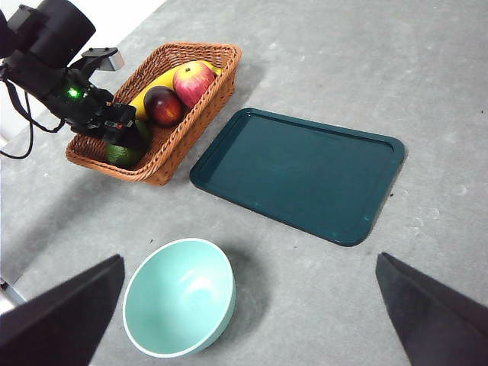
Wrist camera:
required lateral move for the dark green tray @ [319, 178]:
right
left or right the teal bowl @ [180, 293]:
left
the wicker basket @ [171, 144] lateral offset from jaws:
4.3 in to the left
